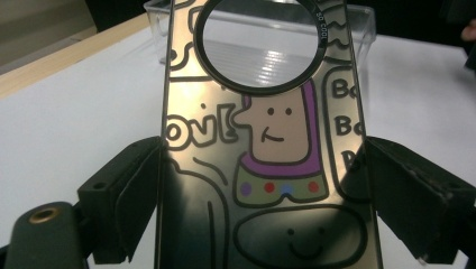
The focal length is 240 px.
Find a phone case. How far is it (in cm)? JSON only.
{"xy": [265, 203], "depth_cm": 8.1}
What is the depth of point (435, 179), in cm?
6.1
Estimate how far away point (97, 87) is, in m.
0.288
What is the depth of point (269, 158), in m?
0.085
